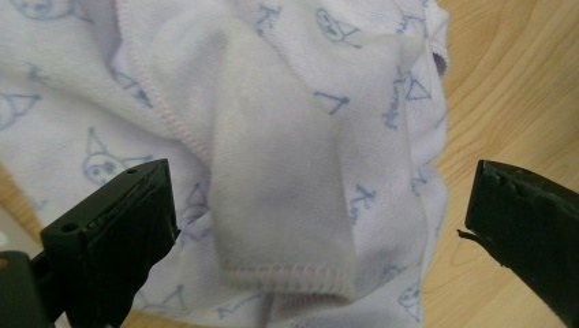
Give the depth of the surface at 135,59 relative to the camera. It's roughly 9.2 centimetres from the lens.
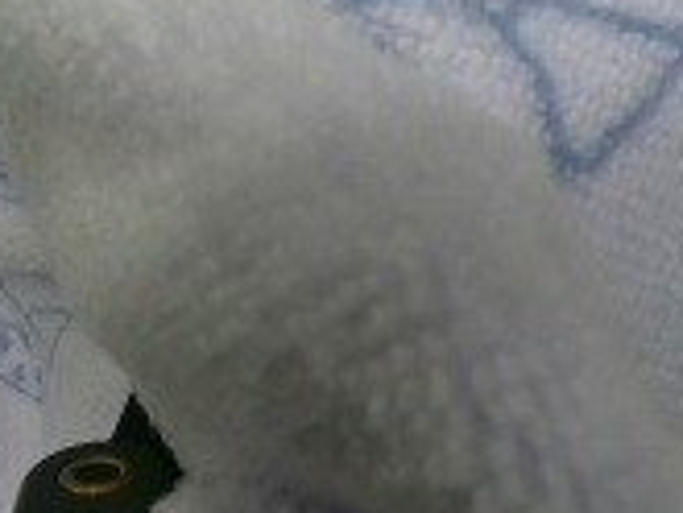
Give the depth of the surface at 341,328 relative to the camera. It's roughly 6.1 centimetres from the lens.
